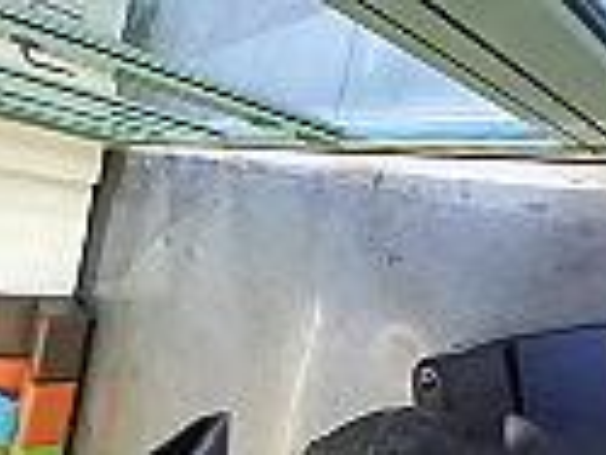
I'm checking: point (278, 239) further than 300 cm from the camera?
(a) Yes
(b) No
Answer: b
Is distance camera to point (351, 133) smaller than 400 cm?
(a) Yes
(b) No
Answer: a
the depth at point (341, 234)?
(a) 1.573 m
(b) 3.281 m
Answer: a
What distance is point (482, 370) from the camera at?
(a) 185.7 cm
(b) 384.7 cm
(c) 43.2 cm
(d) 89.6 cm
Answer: d
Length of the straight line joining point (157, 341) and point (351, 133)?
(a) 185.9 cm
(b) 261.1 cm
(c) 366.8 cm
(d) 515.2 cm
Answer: a
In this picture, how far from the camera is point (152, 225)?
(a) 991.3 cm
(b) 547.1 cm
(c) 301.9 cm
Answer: c
